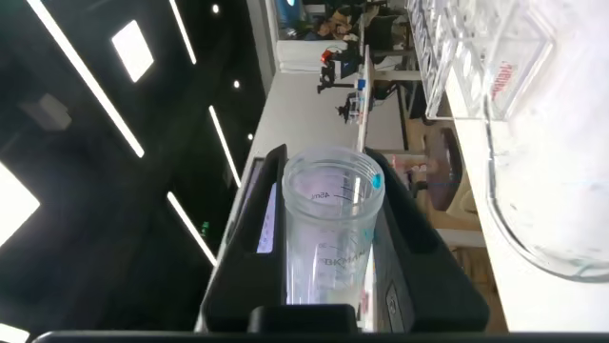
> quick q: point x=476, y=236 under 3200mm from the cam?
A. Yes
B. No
A
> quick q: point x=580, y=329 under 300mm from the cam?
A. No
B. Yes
B
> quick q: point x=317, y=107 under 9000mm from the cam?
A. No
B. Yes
B
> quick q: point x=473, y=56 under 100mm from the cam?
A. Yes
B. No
B
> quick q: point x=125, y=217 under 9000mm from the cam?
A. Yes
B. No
A
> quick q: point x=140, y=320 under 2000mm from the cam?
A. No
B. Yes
A
